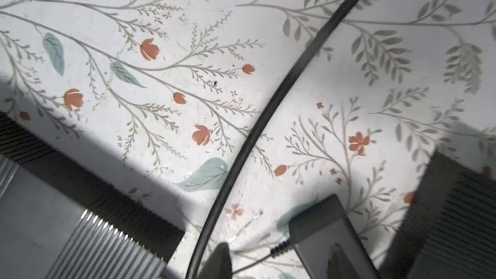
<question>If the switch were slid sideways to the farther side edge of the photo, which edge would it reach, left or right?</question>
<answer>right</answer>
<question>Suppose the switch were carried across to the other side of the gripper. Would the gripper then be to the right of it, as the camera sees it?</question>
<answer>no</answer>
